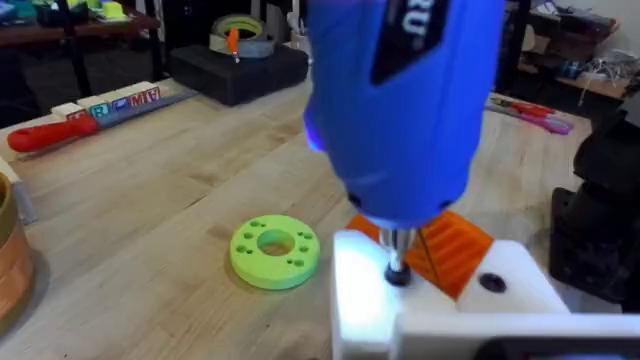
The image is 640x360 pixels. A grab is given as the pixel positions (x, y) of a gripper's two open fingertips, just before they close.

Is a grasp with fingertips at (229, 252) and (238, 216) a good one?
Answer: No

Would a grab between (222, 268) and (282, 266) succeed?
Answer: No

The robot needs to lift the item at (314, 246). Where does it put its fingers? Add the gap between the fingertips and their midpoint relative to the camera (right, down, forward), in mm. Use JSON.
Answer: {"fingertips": [[273, 254], [327, 257]], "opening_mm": 56, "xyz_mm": [-17, 74, 374]}

